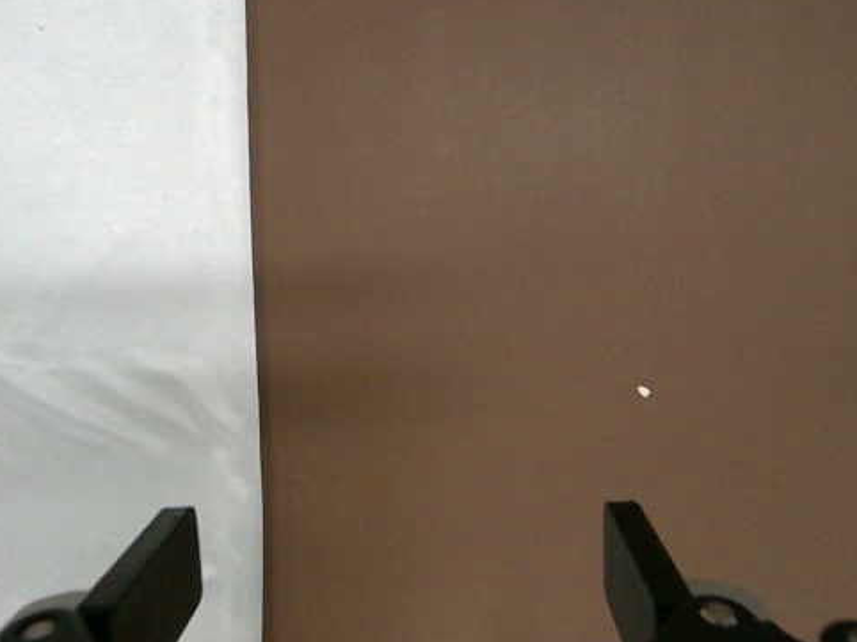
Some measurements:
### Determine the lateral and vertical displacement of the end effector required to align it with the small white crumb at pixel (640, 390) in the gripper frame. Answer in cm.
Aligning the claw with the small white crumb at pixel (640, 390) in the tool frame takes 16.7 centimetres right and 8.5 centimetres down.

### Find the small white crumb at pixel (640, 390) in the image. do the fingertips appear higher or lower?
In the image, the fingertips appear lower than the small white crumb at pixel (640, 390).

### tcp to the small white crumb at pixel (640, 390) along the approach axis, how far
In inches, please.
The axial distance from the jaws to the small white crumb at pixel (640, 390) is 14.7 inches.

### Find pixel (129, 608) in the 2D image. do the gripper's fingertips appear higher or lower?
In the 2D image, the gripper's fingertips appear higher than pixel (129, 608).

